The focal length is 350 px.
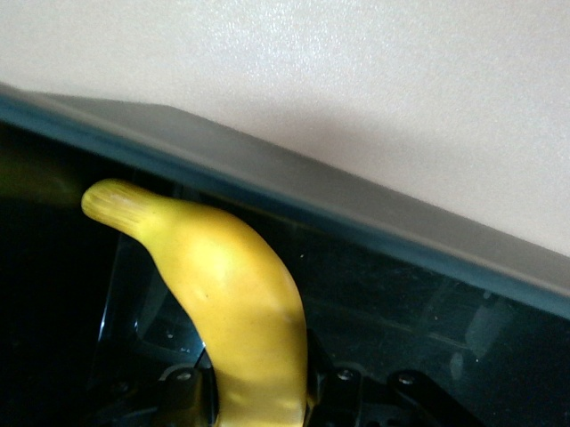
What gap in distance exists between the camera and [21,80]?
146 millimetres

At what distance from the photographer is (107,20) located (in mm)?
137

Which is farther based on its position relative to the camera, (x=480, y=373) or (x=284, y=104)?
(x=480, y=373)

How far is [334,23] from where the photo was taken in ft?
0.450

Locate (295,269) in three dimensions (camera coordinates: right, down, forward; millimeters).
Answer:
(4, 26, 175)

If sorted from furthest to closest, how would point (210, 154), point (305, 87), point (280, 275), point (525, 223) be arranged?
1. point (525, 223)
2. point (305, 87)
3. point (280, 275)
4. point (210, 154)

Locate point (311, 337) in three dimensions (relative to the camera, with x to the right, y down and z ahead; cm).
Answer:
(1.0, 5.2, 14.9)

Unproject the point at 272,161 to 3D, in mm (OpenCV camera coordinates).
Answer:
(-5, -19, 117)

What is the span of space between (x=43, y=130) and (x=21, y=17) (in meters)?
0.118

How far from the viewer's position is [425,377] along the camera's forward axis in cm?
11.3

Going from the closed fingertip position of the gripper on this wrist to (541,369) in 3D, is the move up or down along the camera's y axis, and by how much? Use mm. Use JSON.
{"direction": "down", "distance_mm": 28}

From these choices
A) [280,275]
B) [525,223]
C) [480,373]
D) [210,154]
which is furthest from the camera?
[480,373]

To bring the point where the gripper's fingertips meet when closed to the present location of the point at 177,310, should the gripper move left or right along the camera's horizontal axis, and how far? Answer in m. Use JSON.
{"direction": "left", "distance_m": 0.046}

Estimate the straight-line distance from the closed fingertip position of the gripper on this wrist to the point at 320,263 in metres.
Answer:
0.048

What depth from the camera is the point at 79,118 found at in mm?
61

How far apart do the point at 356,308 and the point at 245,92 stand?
4.76 inches

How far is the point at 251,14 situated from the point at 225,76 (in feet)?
0.085

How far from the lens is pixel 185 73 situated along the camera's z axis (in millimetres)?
144

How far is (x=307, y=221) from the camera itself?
65mm

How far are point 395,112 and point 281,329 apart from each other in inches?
4.03

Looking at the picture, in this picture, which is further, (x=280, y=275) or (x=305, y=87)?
(x=305, y=87)

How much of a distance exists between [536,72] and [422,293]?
0.369 ft

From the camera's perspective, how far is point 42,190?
0.338ft

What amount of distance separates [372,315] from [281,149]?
10.1cm

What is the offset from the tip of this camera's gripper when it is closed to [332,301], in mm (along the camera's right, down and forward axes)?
(34, -18, 17)

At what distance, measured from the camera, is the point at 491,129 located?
0.497 feet

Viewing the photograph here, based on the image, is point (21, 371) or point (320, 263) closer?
point (21, 371)
